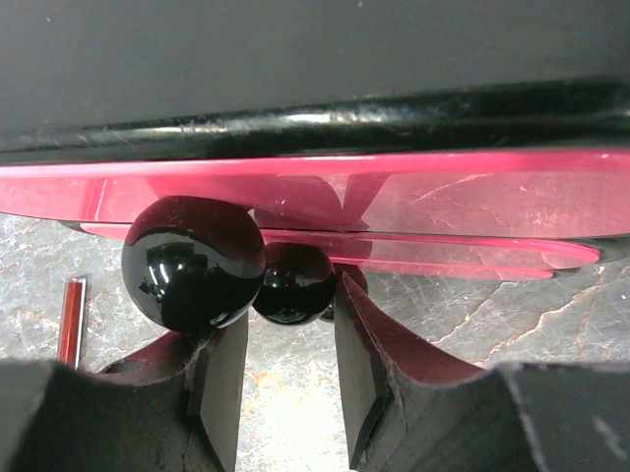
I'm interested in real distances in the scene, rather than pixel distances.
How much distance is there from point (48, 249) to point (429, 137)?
1.114ft

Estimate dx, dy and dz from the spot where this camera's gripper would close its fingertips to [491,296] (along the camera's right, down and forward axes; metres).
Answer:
(0.095, 0.013, 0.064)

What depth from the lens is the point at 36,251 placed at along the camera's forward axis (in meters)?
0.316

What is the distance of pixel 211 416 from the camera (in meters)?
0.075

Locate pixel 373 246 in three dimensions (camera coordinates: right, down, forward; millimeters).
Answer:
(17, 3, 124)

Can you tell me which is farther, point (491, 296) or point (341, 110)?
point (491, 296)

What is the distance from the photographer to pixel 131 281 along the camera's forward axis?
87mm

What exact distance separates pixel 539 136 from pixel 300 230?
73 mm

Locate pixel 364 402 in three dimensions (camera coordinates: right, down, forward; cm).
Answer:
(0.9, 3.0, 7.7)

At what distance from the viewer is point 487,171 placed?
5.6 centimetres

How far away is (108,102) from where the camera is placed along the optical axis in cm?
6.4

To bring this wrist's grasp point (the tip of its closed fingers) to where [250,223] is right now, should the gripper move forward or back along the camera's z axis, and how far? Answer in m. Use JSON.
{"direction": "back", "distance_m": 0.060}

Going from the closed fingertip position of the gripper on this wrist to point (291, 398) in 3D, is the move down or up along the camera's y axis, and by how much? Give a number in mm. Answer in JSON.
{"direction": "down", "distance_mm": 73}

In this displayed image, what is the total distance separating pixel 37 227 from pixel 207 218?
0.306m

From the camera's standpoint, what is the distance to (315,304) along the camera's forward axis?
0.140 metres

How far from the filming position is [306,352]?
0.237 meters

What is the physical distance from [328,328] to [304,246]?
0.108 metres

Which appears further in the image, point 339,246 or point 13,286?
point 13,286

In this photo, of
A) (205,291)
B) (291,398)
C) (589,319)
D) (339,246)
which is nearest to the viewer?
(205,291)

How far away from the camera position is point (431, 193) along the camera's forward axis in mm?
69

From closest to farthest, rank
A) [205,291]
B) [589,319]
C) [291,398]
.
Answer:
[205,291] → [589,319] → [291,398]

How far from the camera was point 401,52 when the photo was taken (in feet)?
0.167

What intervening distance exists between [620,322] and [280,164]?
0.202 m

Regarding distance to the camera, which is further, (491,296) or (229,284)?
(491,296)

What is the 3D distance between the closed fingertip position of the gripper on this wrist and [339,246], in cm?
2.7

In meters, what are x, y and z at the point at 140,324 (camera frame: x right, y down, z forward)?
(-0.115, 0.059, 0.274)

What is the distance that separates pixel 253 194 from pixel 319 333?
6.65 inches
